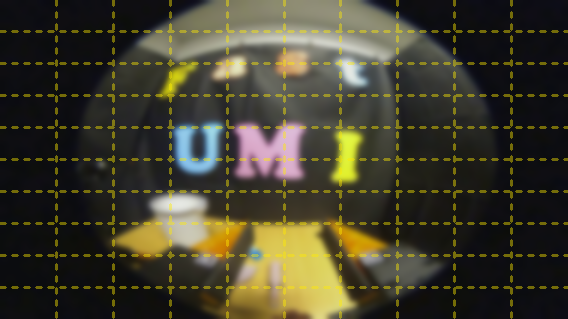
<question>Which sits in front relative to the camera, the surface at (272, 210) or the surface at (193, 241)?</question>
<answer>Closer: the surface at (193, 241)</answer>
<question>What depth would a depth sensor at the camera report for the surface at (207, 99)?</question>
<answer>67.2 cm or so.</answer>
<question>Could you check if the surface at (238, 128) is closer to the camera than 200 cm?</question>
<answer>yes</answer>
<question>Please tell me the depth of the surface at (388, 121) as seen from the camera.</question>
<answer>The surface at (388, 121) sits about 66.7 cm away.</answer>
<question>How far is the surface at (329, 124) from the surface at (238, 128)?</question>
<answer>Close to 47.3 cm.</answer>
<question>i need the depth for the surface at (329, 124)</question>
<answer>The camera is 69.0 cm from the surface at (329, 124).</answer>
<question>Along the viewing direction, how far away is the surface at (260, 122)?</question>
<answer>It's 68.9 cm away.</answer>
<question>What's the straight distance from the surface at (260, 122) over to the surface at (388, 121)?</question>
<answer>Approximately 76.0 cm.</answer>
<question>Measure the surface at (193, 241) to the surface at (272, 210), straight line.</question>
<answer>Close to 47.0 cm.</answer>
